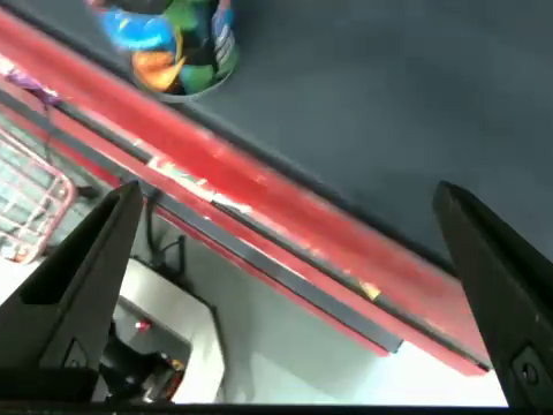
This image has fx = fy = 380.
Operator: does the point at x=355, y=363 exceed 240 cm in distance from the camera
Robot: No
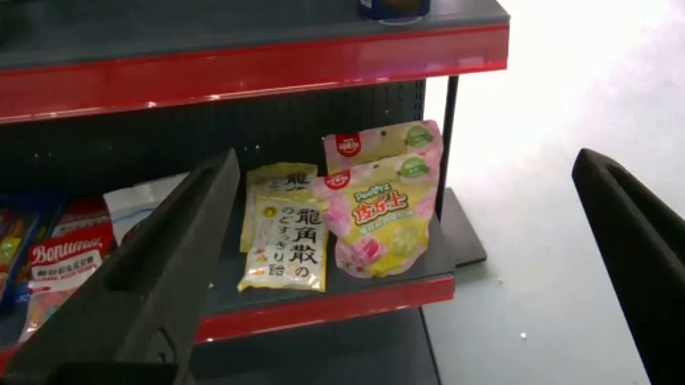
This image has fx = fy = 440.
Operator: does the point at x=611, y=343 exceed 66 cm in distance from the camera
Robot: Yes
